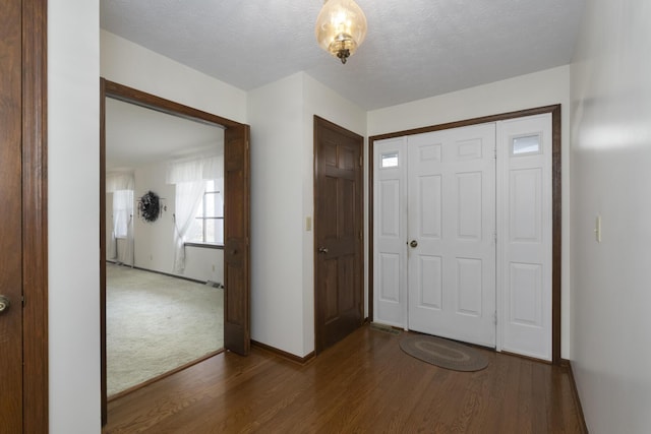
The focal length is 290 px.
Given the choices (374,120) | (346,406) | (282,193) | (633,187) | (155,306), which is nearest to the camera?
(633,187)

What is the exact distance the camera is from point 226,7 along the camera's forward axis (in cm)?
175

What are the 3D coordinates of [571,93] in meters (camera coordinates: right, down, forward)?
(1.96, -0.99, 2.35)

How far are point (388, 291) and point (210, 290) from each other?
10.5ft

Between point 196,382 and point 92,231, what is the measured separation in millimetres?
1494

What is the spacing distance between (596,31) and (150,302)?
5294 mm

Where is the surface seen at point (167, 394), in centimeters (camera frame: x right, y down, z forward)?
(-112, 127, 209)

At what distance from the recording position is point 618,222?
1135 mm

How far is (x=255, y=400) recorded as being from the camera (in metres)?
2.03

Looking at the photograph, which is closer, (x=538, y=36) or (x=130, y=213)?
(x=538, y=36)

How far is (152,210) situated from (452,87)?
6144 mm

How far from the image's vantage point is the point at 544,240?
252 centimetres

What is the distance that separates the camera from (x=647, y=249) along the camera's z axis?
861mm

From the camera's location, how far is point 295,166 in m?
2.57

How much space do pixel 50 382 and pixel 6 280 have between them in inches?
18.4

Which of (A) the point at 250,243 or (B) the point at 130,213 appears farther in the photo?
(B) the point at 130,213

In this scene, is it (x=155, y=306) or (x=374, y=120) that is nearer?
(x=374, y=120)

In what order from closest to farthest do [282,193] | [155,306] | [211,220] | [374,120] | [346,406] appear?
[346,406] < [282,193] < [374,120] < [155,306] < [211,220]

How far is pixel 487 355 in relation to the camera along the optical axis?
2652mm

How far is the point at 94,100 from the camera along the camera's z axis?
1.38 m

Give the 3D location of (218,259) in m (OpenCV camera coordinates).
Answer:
(-1.93, 0.77, 5.30)

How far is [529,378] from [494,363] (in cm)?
27

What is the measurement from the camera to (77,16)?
1.32 metres
